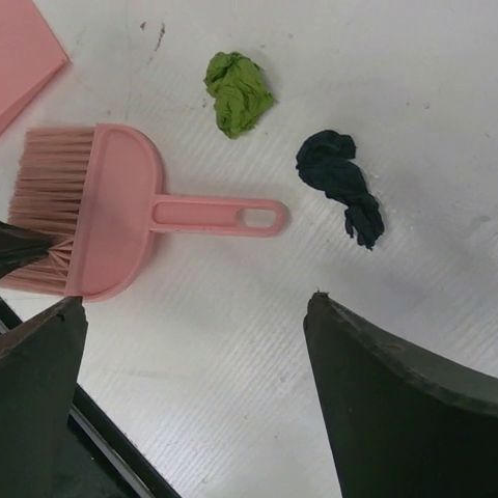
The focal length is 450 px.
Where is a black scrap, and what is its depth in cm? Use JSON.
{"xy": [328, 170], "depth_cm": 23.4}
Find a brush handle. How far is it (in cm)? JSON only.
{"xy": [187, 215], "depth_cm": 27.8}
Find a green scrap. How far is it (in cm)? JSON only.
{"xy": [232, 80], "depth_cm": 24.9}
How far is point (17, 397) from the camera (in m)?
0.093
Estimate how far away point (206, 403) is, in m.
0.285
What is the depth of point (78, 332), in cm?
13.8
